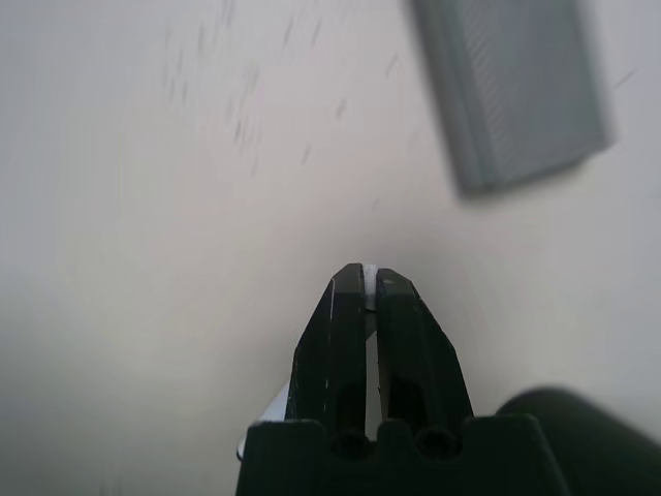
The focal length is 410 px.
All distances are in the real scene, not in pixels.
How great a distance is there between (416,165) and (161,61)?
108 mm

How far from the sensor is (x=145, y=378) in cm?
16.7

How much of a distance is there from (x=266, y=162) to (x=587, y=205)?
139mm

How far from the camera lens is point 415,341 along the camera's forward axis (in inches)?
3.58

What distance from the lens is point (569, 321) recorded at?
0.183 m

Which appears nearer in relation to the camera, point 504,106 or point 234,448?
point 504,106

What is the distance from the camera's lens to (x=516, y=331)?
0.181m

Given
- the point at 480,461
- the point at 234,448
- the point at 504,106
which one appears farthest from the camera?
the point at 234,448

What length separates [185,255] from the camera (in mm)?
163

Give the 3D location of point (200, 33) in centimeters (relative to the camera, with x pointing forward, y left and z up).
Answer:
(15.4, 4.8, 8.1)

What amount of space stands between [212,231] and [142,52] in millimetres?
73

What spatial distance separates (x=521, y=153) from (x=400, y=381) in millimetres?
102

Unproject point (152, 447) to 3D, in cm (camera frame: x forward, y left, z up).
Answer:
(17.1, 7.4, -8.5)

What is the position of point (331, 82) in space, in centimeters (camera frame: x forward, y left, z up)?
(16.1, -0.2, 6.5)

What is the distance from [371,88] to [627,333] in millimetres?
160

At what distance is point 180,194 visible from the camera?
0.160 meters

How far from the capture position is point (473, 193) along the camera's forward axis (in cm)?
17.2

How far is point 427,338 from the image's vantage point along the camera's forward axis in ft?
0.304

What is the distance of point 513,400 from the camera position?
0.184 m

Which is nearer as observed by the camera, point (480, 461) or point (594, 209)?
point (480, 461)

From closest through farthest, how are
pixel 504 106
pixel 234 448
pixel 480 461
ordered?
pixel 480 461 → pixel 504 106 → pixel 234 448
